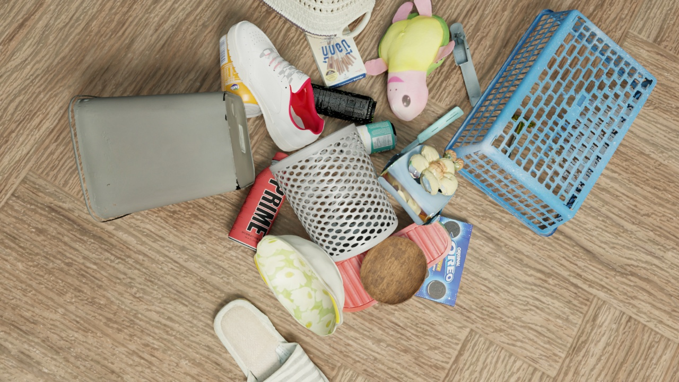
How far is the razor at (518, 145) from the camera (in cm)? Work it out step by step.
Opposite edges: (532, 108), (532, 176)
Actual size across the line of sight ≈ 12.6 cm
Size in the image = 176 − 108 = 68 px
Focal length ≈ 490 px
Depth = focal length × actual size ÷ size in the image = 490 × 12.6 ÷ 68 = 90.8 cm
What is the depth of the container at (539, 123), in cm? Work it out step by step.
Opposite edges: (607, 35), (493, 200)
Actual size across the line of sight ≈ 35.5 cm
Size in the image = √((607 − 493)² + (200 − 35)²) = 201 px
Depth = focal length × actual size ÷ size in the image = 490 × 35.5 ÷ 201 = 86.5 cm
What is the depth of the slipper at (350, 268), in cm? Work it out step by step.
Opposite edges: (343, 289), (449, 235)
Actual size across the line of sight ≈ 20.7 cm
Size in the image = √((449 − 343)² + (289 − 235)²) = 119 px
Depth = focal length × actual size ÷ size in the image = 490 × 20.7 ÷ 119 = 85.2 cm
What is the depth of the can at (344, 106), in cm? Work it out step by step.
Opposite edges: (313, 97), (374, 111)
Actual size across the line of sight ≈ 11.5 cm
Size in the image = √((374 − 313)² + (111 − 97)²) = 63 px
Depth = focal length × actual size ÷ size in the image = 490 × 11.5 ÷ 63 = 89.4 cm
